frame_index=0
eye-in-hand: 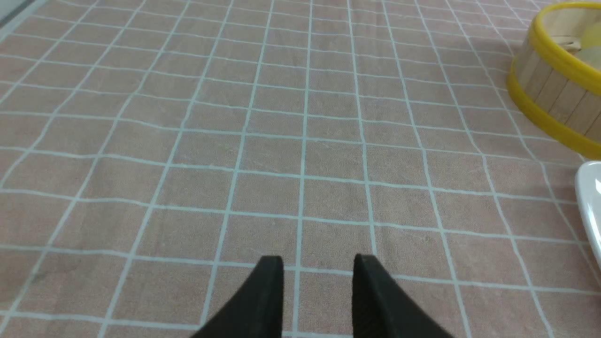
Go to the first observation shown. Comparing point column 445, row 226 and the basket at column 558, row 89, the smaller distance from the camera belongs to point column 445, row 226.
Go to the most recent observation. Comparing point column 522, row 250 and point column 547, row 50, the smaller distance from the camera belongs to point column 522, row 250.
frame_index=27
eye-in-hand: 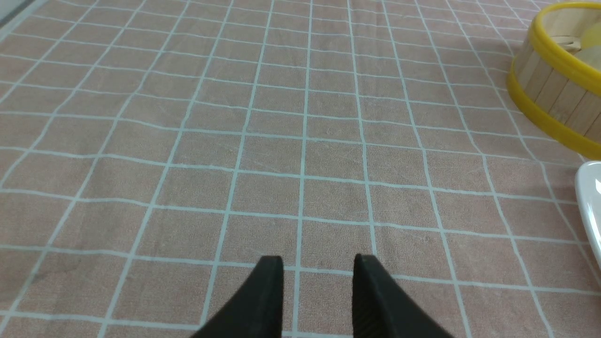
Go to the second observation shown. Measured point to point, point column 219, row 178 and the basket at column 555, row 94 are thirty centimetres apart.
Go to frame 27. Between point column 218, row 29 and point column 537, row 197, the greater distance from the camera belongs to point column 218, row 29.
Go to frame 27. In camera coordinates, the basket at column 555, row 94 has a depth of thirty-seven centimetres.
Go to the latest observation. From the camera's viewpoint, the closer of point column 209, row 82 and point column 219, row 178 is point column 219, row 178.
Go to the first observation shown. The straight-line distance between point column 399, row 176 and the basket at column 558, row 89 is seventeen centimetres.
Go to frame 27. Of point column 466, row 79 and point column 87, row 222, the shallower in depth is point column 87, row 222.
